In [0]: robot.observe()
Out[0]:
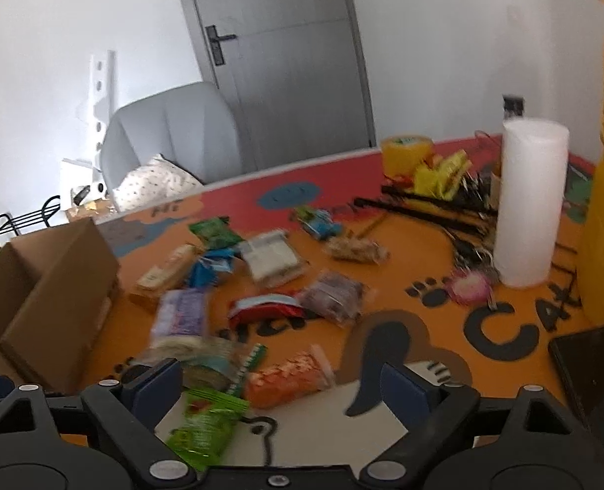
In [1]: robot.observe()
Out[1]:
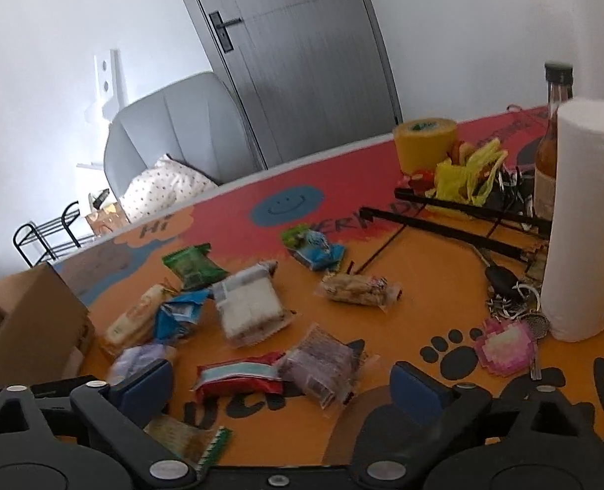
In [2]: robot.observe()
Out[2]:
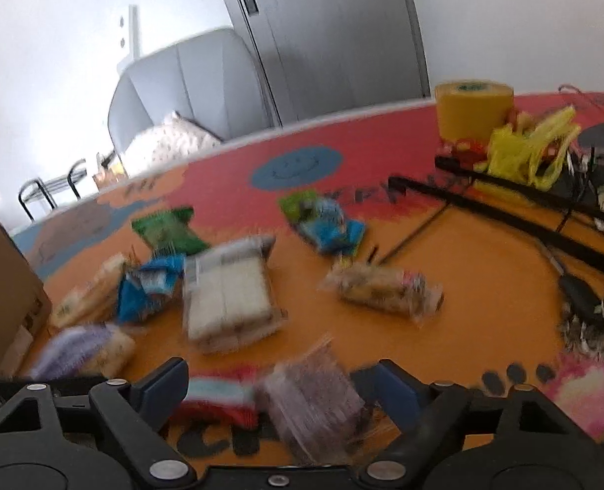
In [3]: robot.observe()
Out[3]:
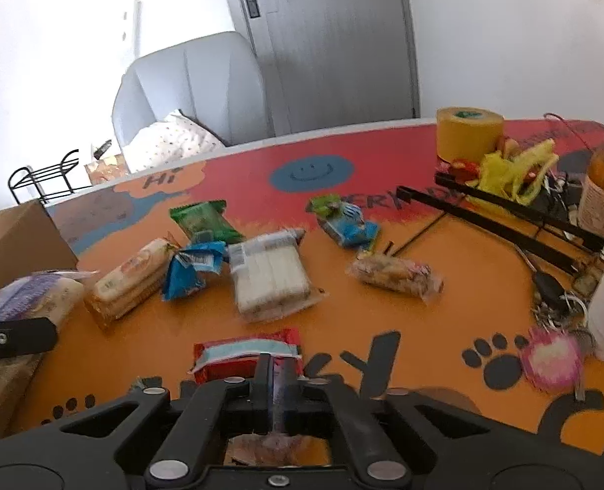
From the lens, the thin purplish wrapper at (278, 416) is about 9.0cm away.
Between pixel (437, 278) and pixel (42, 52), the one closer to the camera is pixel (437, 278).
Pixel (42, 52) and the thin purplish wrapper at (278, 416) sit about 238.7cm from each other.
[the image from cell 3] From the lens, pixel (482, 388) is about 18.1cm away.
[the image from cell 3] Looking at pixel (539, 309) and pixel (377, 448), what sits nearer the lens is pixel (377, 448).
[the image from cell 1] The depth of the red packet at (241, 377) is 24.1cm.
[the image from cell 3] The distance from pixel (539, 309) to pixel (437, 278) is 7.7cm.
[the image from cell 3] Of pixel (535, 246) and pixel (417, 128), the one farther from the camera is pixel (417, 128).
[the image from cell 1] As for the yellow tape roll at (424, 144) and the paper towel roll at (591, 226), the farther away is the yellow tape roll.
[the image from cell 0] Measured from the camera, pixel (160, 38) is 166.3cm away.
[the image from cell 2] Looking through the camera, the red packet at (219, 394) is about 16.1cm away.
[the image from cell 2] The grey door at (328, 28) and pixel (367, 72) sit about 30.2cm from each other.
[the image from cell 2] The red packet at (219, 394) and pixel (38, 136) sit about 244.9cm from each other.
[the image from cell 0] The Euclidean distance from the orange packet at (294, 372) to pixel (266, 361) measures 4.8cm.
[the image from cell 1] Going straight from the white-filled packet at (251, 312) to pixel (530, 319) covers 20.6cm.
